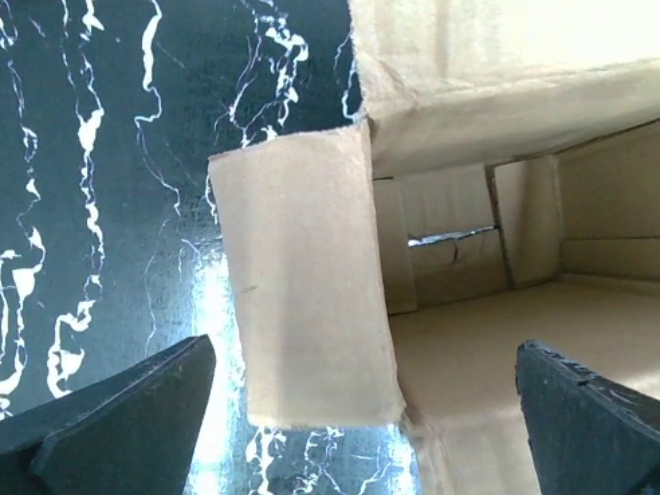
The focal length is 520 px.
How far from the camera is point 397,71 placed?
0.151 meters

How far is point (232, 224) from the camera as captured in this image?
0.161 metres

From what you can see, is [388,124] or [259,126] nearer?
[388,124]

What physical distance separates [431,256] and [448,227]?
0.081ft

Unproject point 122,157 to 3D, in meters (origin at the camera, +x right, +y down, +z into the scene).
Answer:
(-0.138, -0.059, 0.363)

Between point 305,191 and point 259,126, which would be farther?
point 259,126

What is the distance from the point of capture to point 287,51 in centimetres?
36.6

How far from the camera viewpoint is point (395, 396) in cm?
15.7

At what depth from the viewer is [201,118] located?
365 mm

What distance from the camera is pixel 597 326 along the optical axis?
230 mm

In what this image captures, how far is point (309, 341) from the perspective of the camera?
15.8 centimetres

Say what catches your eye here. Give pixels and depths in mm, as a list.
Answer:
- express box (608,329): 224 mm

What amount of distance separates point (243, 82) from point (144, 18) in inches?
2.96

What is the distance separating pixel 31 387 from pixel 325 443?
0.674 ft

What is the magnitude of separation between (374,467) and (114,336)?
0.208 m

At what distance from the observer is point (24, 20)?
1.175 ft

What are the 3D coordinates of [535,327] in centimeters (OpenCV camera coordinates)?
(10.2, 4.0, 25.1)

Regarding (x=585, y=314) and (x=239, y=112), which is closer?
(x=585, y=314)
